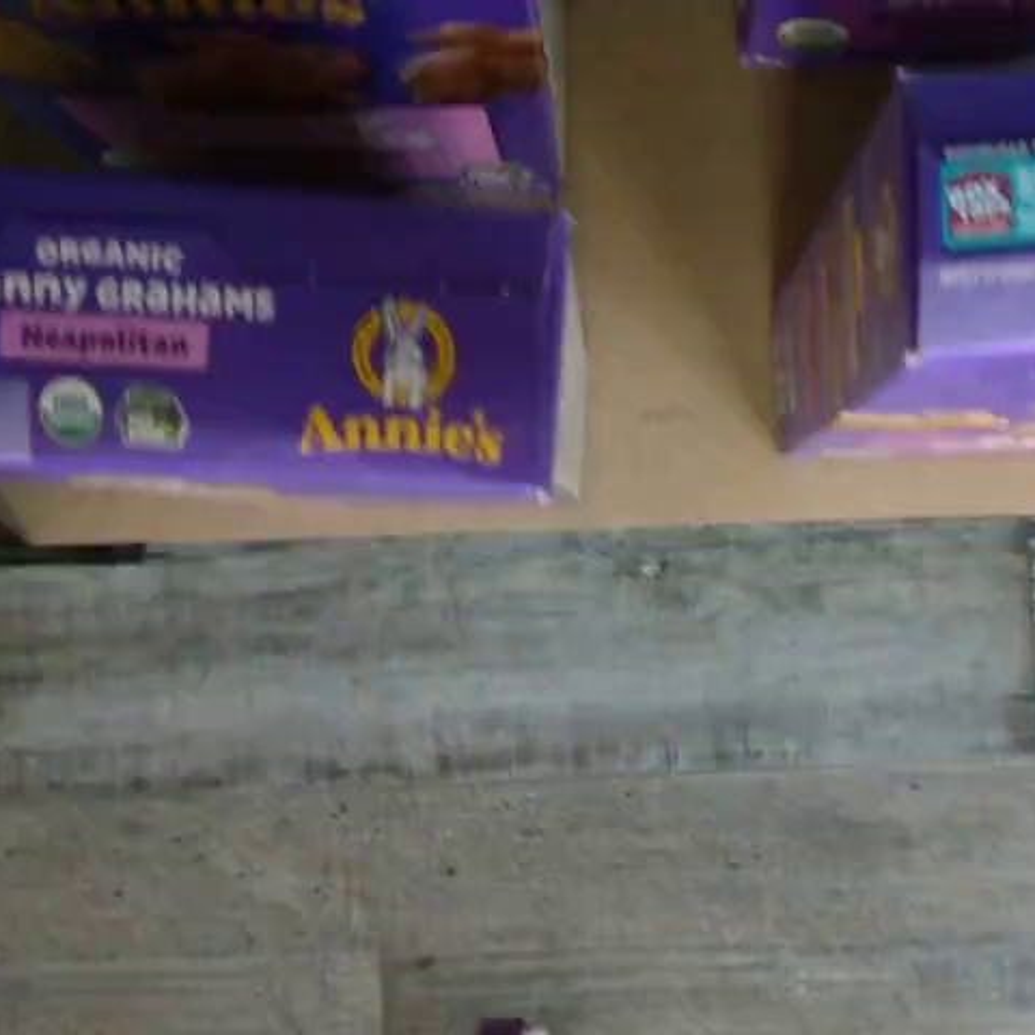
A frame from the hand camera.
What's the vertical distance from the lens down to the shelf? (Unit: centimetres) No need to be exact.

40 cm.

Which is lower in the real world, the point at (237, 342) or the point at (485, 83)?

The point at (485, 83).

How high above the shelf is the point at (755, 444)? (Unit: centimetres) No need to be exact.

0 cm.

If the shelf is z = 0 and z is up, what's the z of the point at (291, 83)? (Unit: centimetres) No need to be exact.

10 cm.

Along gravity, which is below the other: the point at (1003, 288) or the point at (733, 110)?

The point at (733, 110).

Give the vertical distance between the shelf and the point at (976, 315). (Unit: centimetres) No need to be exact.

20 cm.

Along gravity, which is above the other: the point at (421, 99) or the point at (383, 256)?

The point at (383, 256).

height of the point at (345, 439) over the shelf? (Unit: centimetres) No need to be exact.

20 cm.

